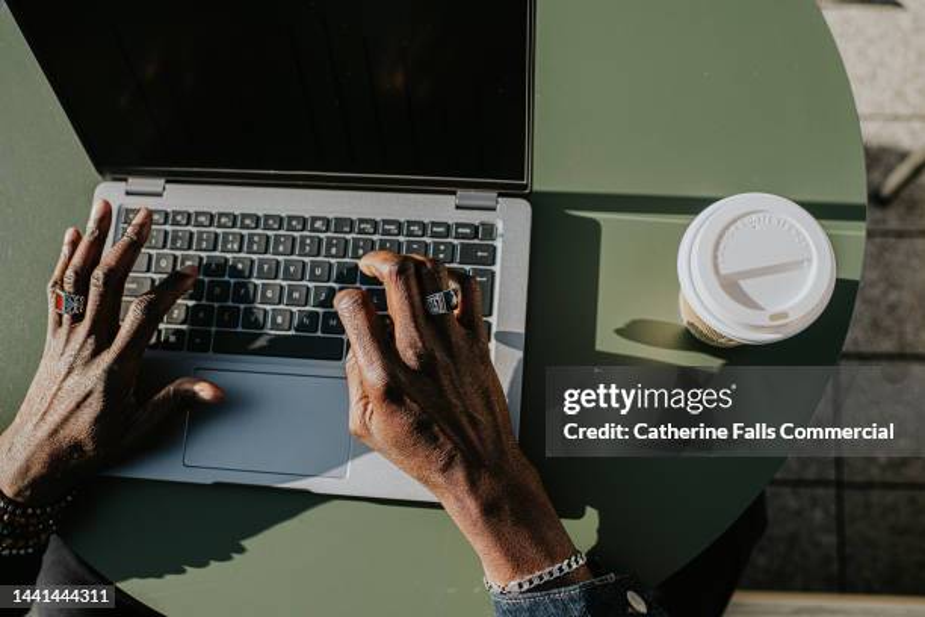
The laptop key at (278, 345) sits 32 in from the camera.
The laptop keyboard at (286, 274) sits 32 in from the camera.
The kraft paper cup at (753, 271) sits 29 in from the camera.
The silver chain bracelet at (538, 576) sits 30 in from the camera.
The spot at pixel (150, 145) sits 31 in from the camera.
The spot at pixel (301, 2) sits 29 in from the camera.
